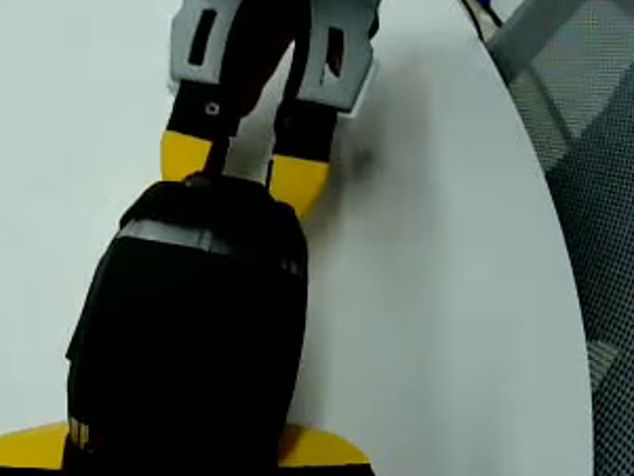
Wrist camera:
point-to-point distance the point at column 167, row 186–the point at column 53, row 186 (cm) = 12.9
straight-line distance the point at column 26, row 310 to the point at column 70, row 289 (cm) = 2.0
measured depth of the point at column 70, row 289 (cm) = 15.2
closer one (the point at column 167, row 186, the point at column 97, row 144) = point at column 167, row 186
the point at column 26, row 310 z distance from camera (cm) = 14.1
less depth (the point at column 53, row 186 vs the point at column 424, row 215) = point at column 53, row 186
